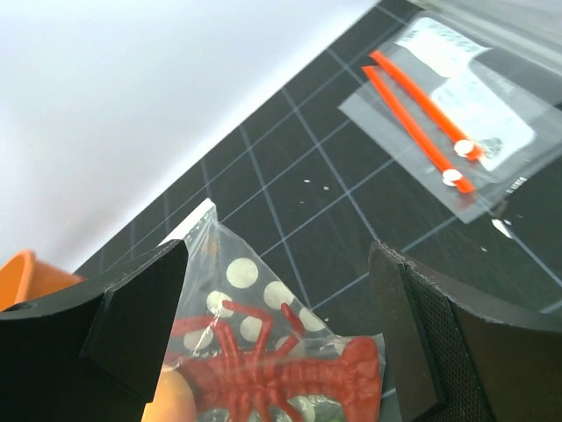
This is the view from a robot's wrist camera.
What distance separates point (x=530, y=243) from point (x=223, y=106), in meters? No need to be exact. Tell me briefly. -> 0.53 meters or so.
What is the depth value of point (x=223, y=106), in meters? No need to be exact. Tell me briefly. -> The camera is 0.65 meters from point (x=223, y=106).
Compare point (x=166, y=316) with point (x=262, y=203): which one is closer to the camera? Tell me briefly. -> Point (x=166, y=316) is closer to the camera.
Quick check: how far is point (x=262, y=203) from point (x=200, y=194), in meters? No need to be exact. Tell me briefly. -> roughly 0.17 meters
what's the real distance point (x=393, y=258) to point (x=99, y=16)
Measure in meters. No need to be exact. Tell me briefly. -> About 0.57 meters apart.
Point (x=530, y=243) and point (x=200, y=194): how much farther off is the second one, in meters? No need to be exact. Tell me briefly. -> Point (x=200, y=194) sits 0.34 meters further back.
